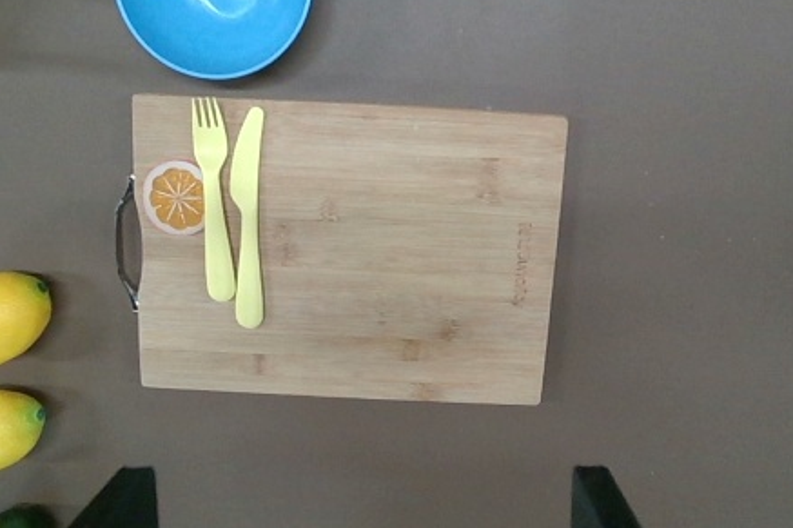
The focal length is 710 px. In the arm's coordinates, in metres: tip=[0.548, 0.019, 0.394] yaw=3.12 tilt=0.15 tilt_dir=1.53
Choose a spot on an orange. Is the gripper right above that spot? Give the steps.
Orange: pixel (173, 189)
Spot straight below the gripper: (398, 177)
Gap right in the image ≈ -0.172 m
Gap up in the image ≈ -0.004 m
Image right, in the arm's axes = (cos(yaw), sin(yaw)) = (cos(3.12), sin(3.12)) = (-1.000, 0.022)
Image up, in the arm's axes = (-sin(yaw), cos(yaw)) = (-0.022, -1.000)
Move = gap right × image right + gap up × image up = -0.172 × (-1.000, 0.022) + (-0.004) × (-0.022, -1.000) = (0.172, 0.000) m
New position = tip + move = (0.548, 0.019) + (0.172, 0.000) = (0.720, 0.019) m
Distance to move = √(0.172² + 0.000²) = 0.172 m
Lined up (within 0.02 m)? 0.172 ≥ 0.02, so no
